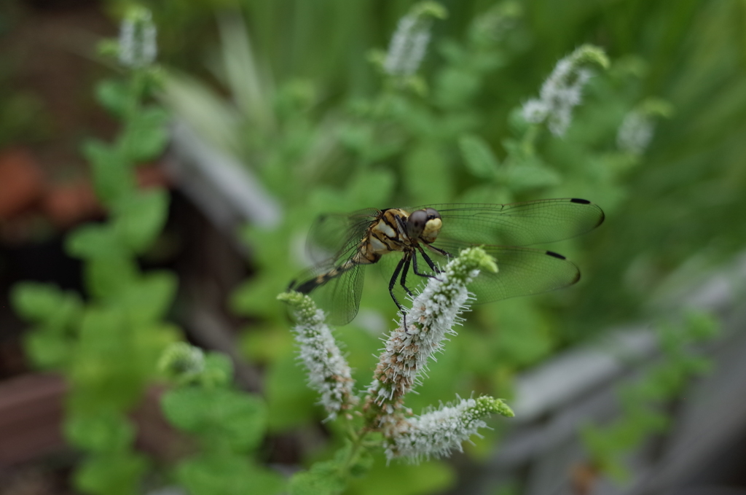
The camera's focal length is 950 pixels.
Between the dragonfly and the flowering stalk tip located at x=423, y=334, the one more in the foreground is the flowering stalk tip.
